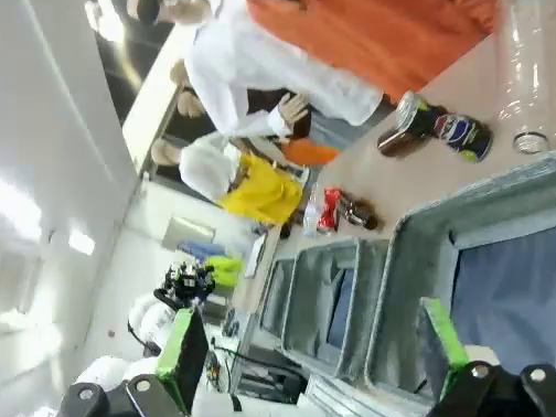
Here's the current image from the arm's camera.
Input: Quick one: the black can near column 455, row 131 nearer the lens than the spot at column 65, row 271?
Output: yes
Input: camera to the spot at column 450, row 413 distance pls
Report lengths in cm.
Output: 7.7 centimeters
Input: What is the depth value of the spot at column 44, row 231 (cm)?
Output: 331.5 centimeters
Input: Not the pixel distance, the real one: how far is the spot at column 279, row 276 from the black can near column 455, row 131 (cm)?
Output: 76.5 centimeters
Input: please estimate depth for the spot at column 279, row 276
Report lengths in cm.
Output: 115.4 centimeters
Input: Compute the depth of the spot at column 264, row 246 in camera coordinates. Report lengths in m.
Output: 2.700 meters
